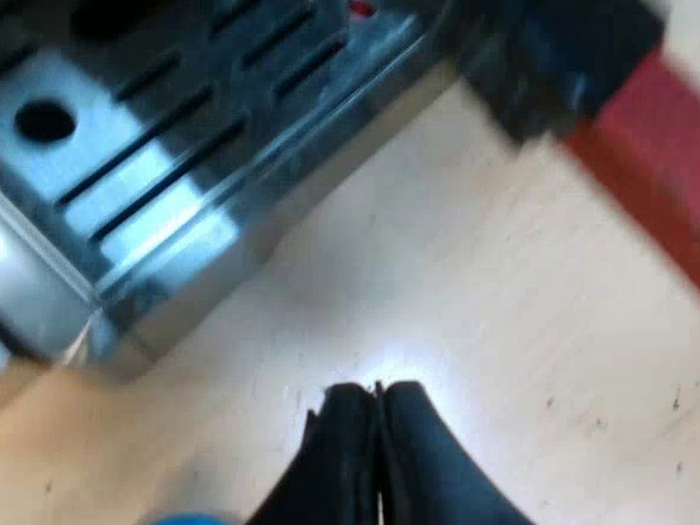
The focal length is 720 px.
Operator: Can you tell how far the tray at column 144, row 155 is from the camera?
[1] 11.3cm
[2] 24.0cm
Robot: [2] 24.0cm
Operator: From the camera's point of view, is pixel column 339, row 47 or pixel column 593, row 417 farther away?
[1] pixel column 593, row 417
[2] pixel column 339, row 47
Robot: [1] pixel column 593, row 417
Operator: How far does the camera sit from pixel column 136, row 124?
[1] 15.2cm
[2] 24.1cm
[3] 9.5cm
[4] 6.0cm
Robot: [2] 24.1cm
